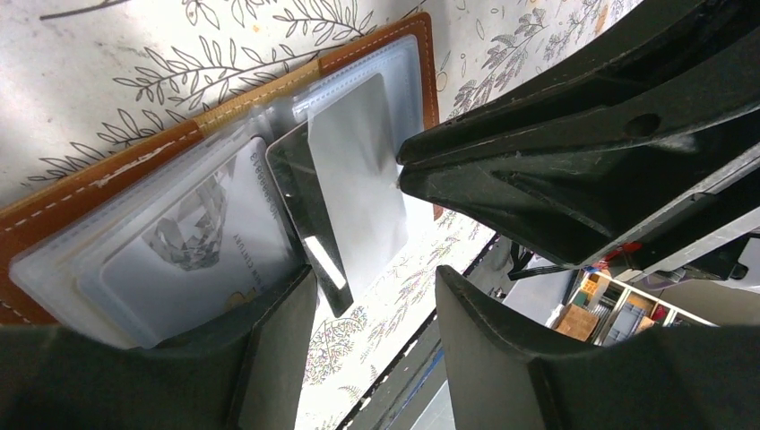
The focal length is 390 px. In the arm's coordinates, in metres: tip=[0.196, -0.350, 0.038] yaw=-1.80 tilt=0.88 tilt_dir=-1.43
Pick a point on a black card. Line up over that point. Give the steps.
Black card: at (300, 193)
Spot straight below the gripper: (349, 251)
Gap right in the image ~ -0.020 m
Gap up in the image ~ 0.036 m
Image right, in the arm's axes = (cos(yaw), sin(yaw)) = (cos(-1.80), sin(-1.80)) = (-0.227, -0.974)
Image up, in the arm's axes = (-sin(yaw), cos(yaw)) = (0.974, -0.227)
Move = gap right * image right + gap up * image up = -0.020 * (-0.227, -0.974) + 0.036 * (0.974, -0.227) = (0.040, 0.011) m
Goal = tip + move = (0.196, -0.350) + (0.040, 0.011) = (0.236, -0.339) m
Length of the move = sqrt(0.040**2 + 0.011**2) = 0.041 m
Lined up before the move (within 0.02 m)? 0.041 >= 0.02, so no
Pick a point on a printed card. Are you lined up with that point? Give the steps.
Printed card: at (197, 242)
Spot straight below the gripper: (349, 251)
Gap right in the image ~ -0.056 m
Gap up in the image ~ 0.039 m
Image right, in the arm's axes = (cos(yaw), sin(yaw)) = (cos(-1.80), sin(-1.80)) = (-0.227, -0.974)
Image up, in the arm's axes = (-sin(yaw), cos(yaw)) = (0.974, -0.227)
Move = gap right * image right + gap up * image up = -0.056 * (-0.227, -0.974) + 0.039 * (0.974, -0.227) = (0.051, 0.046) m
Goal = tip + move = (0.196, -0.350) + (0.051, 0.046) = (0.247, -0.304) m
Length of the move = sqrt(0.051**2 + 0.046**2) = 0.069 m
Lined up (within 0.02 m)? 0.069 >= 0.02, so no
